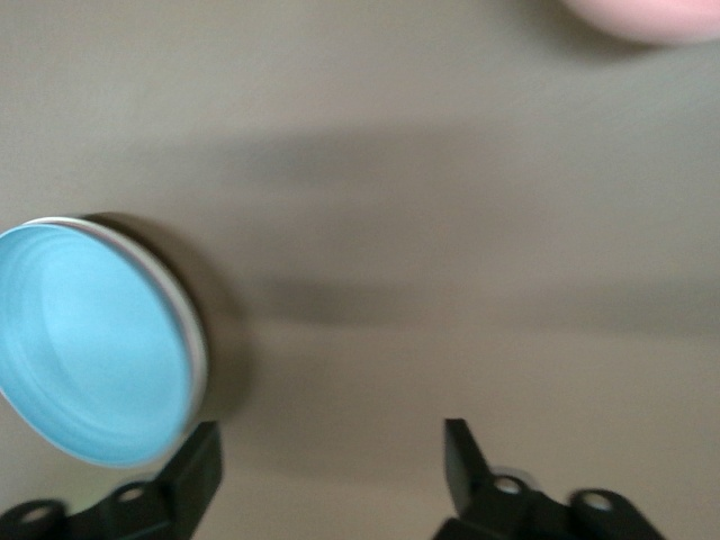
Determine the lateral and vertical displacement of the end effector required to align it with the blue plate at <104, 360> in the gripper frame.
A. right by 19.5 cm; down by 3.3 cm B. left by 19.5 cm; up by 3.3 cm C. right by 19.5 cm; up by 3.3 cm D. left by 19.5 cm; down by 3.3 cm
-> D
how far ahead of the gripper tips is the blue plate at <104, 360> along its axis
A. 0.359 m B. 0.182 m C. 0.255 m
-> B
